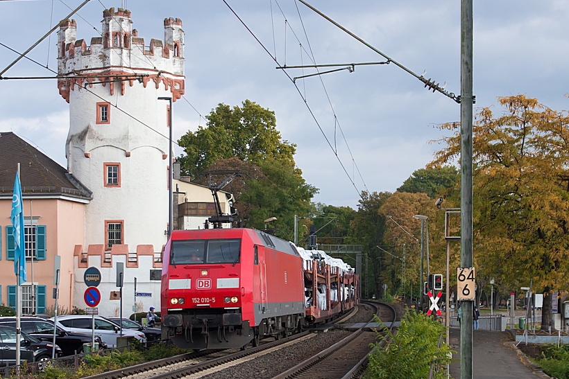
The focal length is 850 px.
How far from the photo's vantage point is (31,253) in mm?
44757

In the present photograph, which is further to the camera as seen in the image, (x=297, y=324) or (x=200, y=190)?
(x=200, y=190)

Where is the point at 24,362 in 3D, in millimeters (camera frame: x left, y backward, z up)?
(6136, -19914, -4080)

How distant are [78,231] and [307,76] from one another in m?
34.2

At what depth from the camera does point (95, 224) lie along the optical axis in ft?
169

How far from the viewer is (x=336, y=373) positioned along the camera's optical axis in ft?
67.0

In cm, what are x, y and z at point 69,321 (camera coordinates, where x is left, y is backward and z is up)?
(747, -2930, -457)

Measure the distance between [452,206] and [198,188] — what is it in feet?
89.5

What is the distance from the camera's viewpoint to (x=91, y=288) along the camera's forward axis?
21.8 metres

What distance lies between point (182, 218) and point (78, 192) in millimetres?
11339

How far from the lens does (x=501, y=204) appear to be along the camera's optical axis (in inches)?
1543

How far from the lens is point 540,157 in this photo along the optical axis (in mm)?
38549

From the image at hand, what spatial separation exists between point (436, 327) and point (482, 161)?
24.8 meters

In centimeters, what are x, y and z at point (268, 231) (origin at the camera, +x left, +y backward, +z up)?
(56, -2895, -144)

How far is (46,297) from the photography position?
4726 centimetres

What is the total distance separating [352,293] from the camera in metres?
64.7

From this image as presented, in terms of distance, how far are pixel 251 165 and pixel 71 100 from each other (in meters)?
21.2

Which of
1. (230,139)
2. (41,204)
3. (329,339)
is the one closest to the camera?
(329,339)

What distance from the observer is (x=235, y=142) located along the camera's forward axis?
79143mm

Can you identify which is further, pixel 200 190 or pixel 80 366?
pixel 200 190

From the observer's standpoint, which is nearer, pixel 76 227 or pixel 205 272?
pixel 205 272

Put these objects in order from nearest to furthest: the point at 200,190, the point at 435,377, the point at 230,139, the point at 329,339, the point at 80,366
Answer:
the point at 435,377 → the point at 80,366 → the point at 329,339 → the point at 200,190 → the point at 230,139

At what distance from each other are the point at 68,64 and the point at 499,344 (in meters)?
30.7
